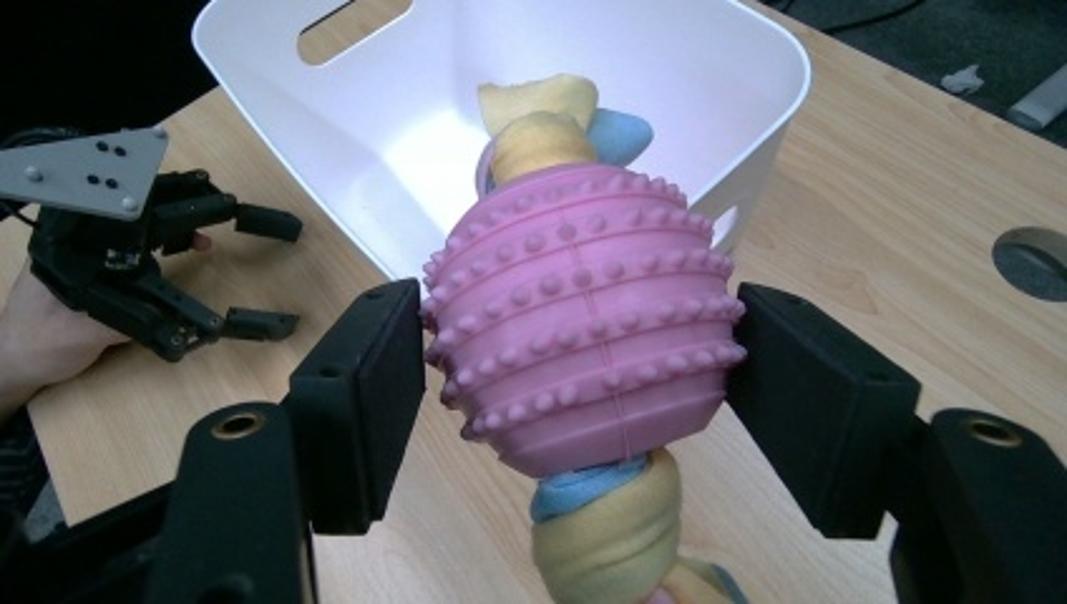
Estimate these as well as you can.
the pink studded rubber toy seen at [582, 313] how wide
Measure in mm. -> Approx. 50 mm
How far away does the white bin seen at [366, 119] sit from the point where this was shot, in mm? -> Approx. 376 mm
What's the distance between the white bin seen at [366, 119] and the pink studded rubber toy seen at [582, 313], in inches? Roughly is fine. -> Approx. 14 in
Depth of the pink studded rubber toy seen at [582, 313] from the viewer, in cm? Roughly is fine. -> Approx. 8 cm
